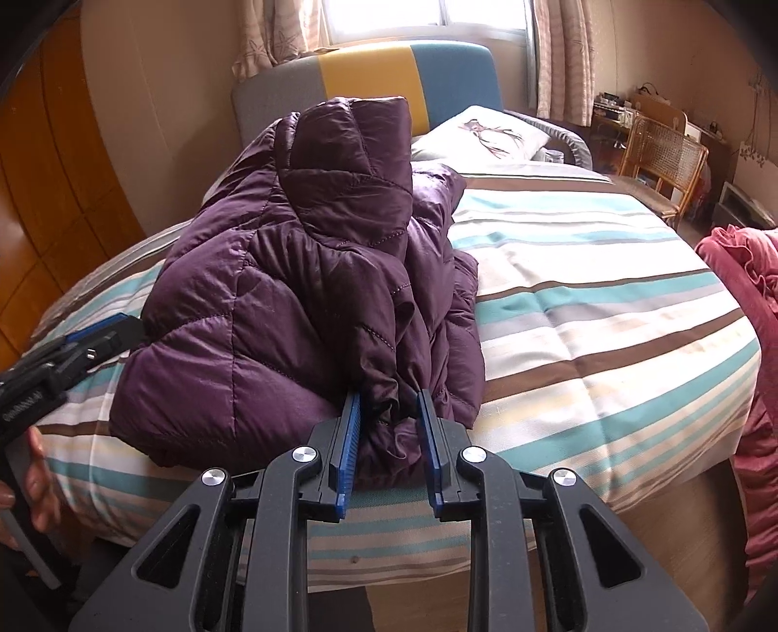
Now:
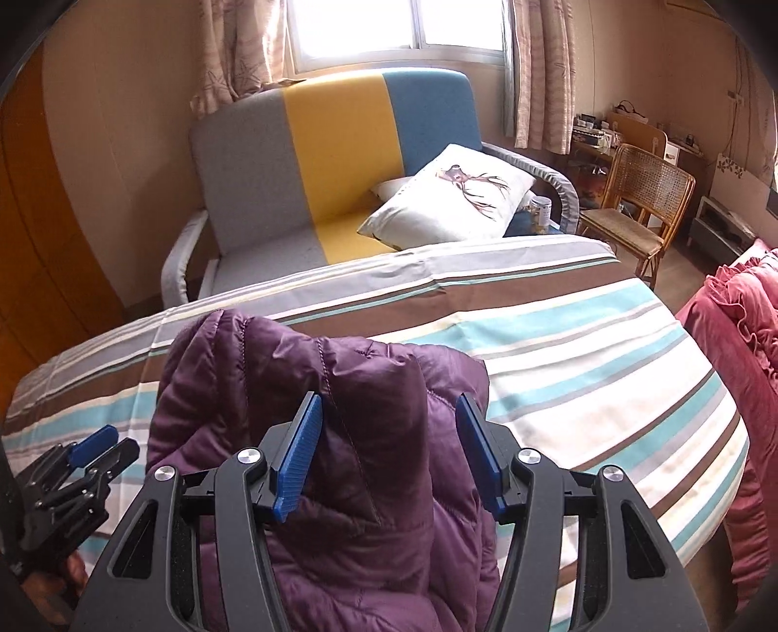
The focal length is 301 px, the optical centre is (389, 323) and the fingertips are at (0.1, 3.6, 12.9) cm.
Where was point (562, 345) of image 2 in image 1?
[550, 215]
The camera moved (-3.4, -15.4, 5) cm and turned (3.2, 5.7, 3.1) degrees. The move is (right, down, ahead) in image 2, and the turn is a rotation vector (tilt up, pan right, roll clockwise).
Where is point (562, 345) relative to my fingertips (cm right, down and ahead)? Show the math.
Match in image 1: (550, 215)
Lens distortion: too large to triangulate
Depth ≈ 30.1 cm
Right of the camera ≈ 19.8 cm
Down from the camera ≈ 2.5 cm
Offset = (right, down, depth) - fingertips = (19.8, 2.5, 30.1) - (0.1, 3.6, 12.9) = (19.7, -1.1, 17.2) cm
Between the fingers? no
